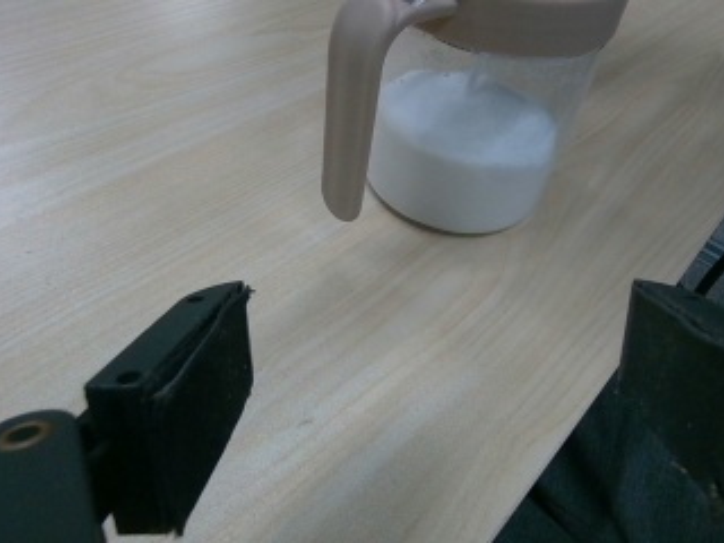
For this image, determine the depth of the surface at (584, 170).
0.227 metres from the camera.
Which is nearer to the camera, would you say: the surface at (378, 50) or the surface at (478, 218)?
That's the surface at (378, 50).
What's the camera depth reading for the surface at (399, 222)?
Estimated at 0.197 metres.
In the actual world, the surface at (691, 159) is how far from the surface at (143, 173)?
roughly 0.260 metres
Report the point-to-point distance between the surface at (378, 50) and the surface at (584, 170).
About 0.146 metres.
